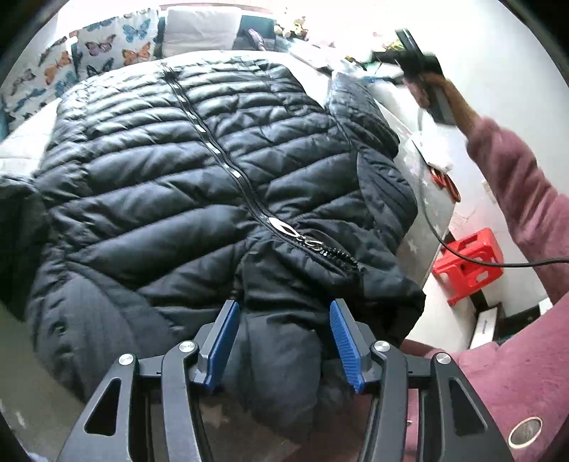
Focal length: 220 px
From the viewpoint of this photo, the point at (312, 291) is 16.6 centimetres away.
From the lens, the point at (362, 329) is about 8.5 centimetres away.
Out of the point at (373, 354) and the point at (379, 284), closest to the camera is the point at (373, 354).
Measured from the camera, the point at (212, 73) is 30.3 centimetres away.
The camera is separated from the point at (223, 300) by 15.6 centimetres.
